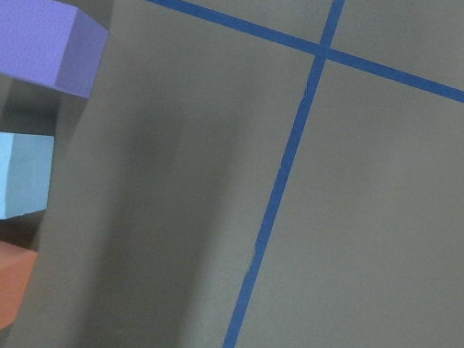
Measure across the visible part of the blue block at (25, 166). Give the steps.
Physical size ≈ 6.4 cm
Edge pixels: (25, 134), (25, 214)
Size in the image = 214 − 134 = 80 px
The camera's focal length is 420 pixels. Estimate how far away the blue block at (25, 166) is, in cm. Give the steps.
Depth = focal length × physical size ÷ size in the image = 420 × 6.4 ÷ 80 = 33.6 cm
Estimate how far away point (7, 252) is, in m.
0.340
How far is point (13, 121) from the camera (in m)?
0.361
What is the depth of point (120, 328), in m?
0.359
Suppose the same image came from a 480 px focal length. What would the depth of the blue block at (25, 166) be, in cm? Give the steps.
Depth = focal length × physical size ÷ size in the image = 480 × 6.4 ÷ 80 = 38.4 cm
